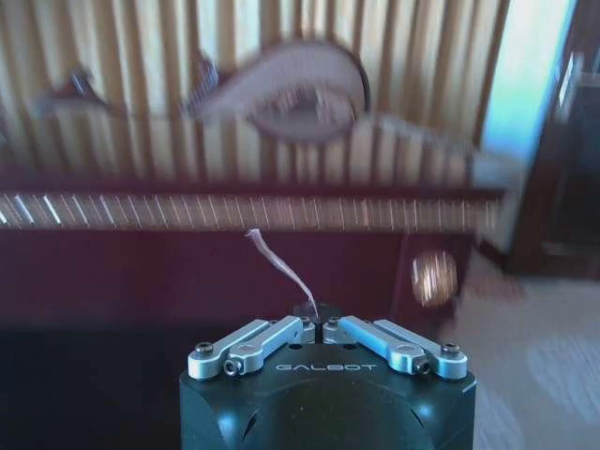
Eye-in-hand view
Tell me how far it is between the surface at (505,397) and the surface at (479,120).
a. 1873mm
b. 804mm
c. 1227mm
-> a
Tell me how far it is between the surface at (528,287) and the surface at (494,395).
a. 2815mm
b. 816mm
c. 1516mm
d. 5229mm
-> b
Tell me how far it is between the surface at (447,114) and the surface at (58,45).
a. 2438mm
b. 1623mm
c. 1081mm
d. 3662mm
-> a
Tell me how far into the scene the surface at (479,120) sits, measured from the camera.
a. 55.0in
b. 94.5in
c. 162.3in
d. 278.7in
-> b
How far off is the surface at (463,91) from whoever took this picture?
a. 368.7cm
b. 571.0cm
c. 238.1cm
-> c
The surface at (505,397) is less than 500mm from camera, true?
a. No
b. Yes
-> a
